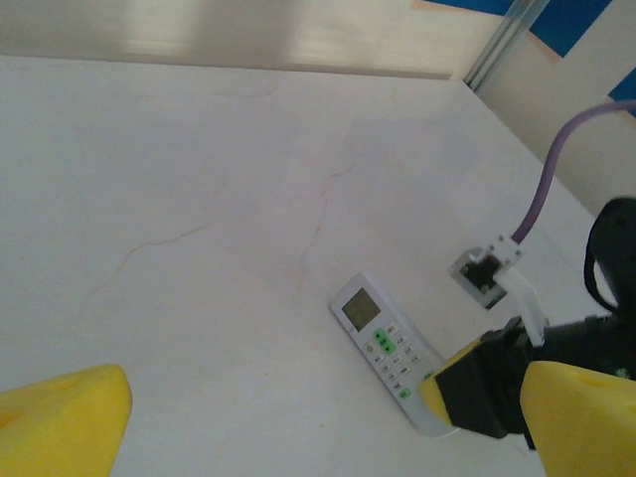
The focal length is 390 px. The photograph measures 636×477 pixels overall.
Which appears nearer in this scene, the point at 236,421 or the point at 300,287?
the point at 236,421

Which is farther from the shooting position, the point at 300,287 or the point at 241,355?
the point at 300,287

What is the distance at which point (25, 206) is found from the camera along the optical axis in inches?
13.24

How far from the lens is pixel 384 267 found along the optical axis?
428 mm

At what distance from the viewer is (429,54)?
2.504 ft

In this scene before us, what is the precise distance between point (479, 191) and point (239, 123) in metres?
0.36

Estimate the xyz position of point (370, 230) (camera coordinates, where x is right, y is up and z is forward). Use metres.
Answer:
(0.060, 0.009, 0.456)

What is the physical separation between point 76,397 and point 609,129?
2.798ft

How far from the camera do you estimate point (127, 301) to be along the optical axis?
31.5 centimetres

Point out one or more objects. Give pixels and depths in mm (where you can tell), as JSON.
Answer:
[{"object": "glossy purple cable", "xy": [545, 189]}, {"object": "table", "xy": [199, 199], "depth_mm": 403}]

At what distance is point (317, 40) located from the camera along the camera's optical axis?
630 millimetres

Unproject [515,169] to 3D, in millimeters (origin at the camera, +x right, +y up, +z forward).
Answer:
(336, 117, 663)

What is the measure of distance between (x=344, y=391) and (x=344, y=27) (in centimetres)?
56.3

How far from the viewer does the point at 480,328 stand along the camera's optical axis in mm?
418

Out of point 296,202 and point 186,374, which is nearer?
point 186,374

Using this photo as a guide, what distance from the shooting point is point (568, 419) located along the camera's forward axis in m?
0.08

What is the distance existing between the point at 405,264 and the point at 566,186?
50.9 centimetres

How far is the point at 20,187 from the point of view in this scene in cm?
34.6
